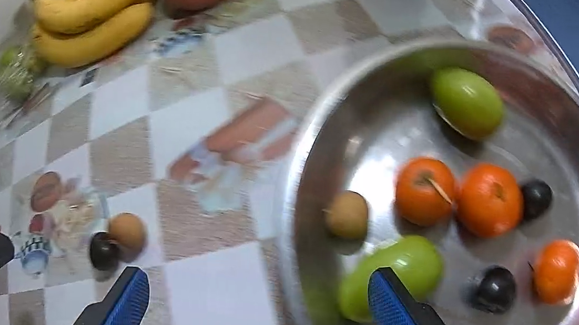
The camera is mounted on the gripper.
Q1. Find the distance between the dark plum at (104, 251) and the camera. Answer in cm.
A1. Roughly 20.1cm.

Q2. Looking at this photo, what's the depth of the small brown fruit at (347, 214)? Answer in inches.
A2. Roughly 6.4in.

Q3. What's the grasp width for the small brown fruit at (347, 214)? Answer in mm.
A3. Roughly 24mm.

